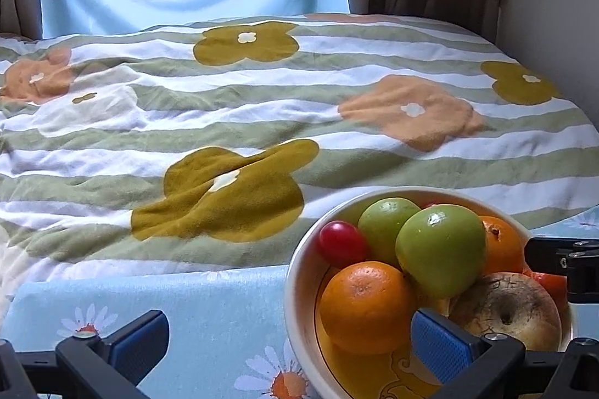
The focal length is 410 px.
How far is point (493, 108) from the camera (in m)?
0.800
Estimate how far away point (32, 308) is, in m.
0.270
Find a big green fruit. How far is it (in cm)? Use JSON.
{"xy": [440, 243], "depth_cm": 21.2}
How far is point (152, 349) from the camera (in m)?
0.130
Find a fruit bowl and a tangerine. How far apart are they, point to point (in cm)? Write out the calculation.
Fruit bowl: at (373, 389), depth: about 23.1 cm
Tangerine: at (367, 305), depth: about 22.4 cm
Gap across the image: about 5.5 cm
Depth gap = 23.1 - 22.4 = 0.7 cm
Total distance = sqrt(gap across the image^2 + depth gap^2) = sqrt(5.5^2 + 0.7^2) = 5.5 cm
